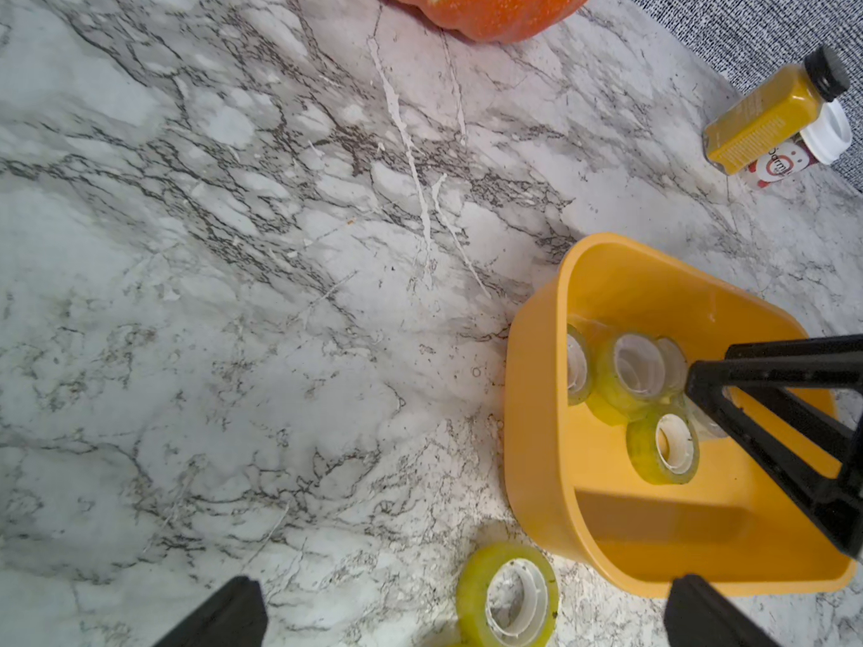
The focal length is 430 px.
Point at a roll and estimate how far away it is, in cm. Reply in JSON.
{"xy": [514, 644], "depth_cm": 19.1}
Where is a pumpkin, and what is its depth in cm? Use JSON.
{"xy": [493, 2], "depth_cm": 23.8}
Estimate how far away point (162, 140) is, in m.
0.18
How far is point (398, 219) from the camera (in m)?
0.23
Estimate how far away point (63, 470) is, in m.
0.14
